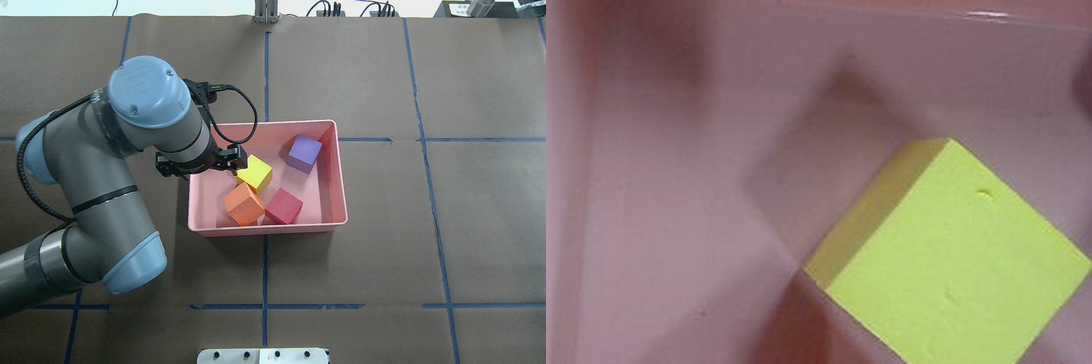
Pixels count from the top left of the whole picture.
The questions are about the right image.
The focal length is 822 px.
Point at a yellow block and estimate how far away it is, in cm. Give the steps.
Pixel: (951, 270)
Endpoints: (865, 195), (1034, 342)
Span in the image = √((1034 - 865)² + (342 - 195)²) = 224 px
Actual span ≈ 7.4 cm
Distance from the camera = focal length · actual span / span in the image = 822 · 7.4 / 224 = 27.2 cm
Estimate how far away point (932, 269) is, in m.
0.256
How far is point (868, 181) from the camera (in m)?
0.315
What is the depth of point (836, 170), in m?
0.315
